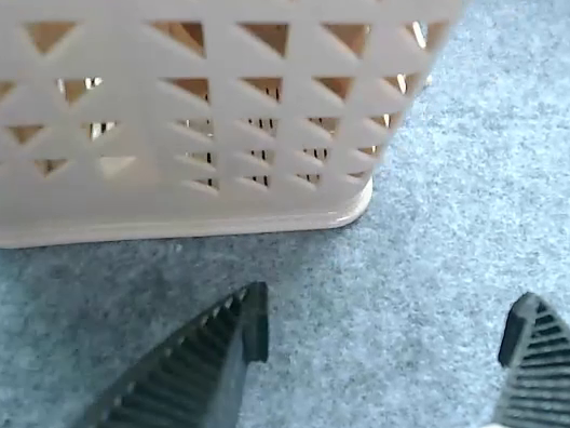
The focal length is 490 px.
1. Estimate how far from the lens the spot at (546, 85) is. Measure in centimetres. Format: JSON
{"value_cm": 22.0}
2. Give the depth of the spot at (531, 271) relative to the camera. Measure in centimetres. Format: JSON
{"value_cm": 18.5}
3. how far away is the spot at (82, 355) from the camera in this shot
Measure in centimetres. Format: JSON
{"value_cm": 16.2}
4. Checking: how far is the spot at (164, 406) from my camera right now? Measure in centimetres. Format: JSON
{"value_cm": 8.6}
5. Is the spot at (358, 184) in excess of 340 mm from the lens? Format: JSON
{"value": false}
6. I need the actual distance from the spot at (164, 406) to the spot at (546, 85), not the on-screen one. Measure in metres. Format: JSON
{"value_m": 0.216}
